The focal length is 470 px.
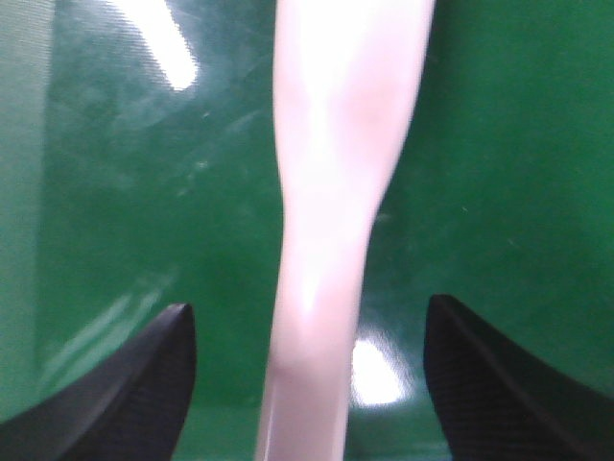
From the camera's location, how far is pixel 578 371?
214mm

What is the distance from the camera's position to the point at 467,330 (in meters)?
0.10

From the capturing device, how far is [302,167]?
124mm

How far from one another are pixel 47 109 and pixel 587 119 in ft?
0.66

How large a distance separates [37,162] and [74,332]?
0.07 metres

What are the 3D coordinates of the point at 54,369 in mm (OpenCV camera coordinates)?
(-112, 68, 211)

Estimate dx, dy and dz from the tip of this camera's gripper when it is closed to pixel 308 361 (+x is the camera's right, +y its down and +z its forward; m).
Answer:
(0.000, 0.009, 0.006)

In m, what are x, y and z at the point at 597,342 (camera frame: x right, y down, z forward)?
(0.126, 0.055, 0.209)

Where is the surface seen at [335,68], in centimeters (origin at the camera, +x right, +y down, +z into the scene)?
(0.7, -3.7, 11.9)

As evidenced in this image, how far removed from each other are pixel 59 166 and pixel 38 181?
0.034ft

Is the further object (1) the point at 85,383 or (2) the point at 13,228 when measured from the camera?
(2) the point at 13,228

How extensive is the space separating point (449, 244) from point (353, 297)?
78 millimetres

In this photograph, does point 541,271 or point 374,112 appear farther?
point 541,271

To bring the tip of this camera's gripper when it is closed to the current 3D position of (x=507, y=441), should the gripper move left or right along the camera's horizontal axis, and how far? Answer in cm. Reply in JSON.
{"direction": "right", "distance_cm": 3.2}

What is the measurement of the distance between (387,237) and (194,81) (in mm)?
96

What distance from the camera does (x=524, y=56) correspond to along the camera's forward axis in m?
0.17

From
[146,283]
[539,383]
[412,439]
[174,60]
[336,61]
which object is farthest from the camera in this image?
[412,439]

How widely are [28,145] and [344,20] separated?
134 mm

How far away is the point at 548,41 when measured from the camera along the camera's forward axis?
6.79 inches

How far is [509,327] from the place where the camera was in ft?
0.68

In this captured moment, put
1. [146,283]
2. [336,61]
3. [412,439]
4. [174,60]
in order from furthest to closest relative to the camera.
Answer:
[412,439]
[146,283]
[174,60]
[336,61]

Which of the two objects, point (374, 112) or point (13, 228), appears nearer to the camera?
point (374, 112)

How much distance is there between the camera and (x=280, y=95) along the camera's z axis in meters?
0.12

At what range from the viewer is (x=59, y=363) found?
210mm

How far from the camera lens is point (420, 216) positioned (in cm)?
19.0

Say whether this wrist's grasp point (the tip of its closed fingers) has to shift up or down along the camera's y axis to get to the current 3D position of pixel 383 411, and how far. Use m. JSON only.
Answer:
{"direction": "down", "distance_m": 0.060}

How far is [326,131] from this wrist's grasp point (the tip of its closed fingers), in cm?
5.2
